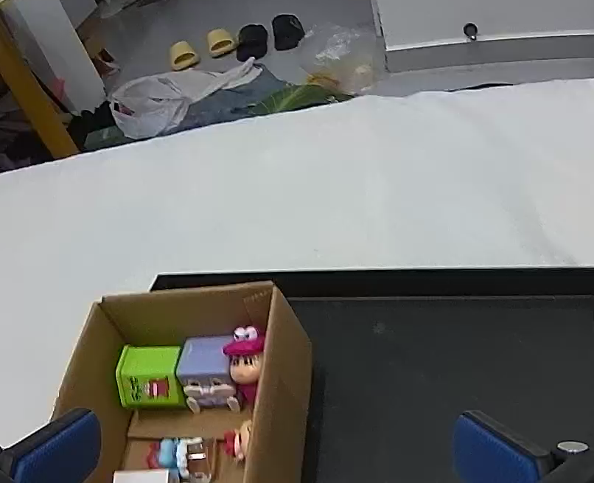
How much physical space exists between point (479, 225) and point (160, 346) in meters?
0.299

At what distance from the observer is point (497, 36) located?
1.436 m

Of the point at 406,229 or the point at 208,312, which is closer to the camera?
the point at 208,312

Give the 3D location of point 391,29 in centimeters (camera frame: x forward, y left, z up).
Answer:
(148.4, -27.1, 60.9)

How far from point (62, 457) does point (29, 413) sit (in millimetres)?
437

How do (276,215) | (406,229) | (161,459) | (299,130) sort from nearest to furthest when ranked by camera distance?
(161,459) → (406,229) → (276,215) → (299,130)

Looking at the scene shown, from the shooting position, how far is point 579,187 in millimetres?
479

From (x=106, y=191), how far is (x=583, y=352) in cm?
58.9

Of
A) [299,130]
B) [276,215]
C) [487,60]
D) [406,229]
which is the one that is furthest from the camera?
[487,60]

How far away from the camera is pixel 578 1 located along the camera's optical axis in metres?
1.298

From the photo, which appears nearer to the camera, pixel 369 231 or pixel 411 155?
pixel 369 231

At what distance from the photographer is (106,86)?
2033 mm

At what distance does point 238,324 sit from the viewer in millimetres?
397

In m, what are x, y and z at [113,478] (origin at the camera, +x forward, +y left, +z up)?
(0.378, 0.141, -0.179)

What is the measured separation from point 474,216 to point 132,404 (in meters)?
0.341

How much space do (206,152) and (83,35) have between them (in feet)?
7.417

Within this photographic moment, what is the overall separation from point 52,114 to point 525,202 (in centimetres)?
124.6

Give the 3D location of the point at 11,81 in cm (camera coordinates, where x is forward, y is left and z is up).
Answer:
(122.4, 71.4, 41.8)

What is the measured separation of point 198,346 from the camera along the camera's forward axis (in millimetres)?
407

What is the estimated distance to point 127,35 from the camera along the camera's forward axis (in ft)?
7.899

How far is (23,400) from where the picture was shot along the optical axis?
481 millimetres

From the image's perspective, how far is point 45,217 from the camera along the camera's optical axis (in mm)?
699

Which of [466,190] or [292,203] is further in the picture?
[292,203]
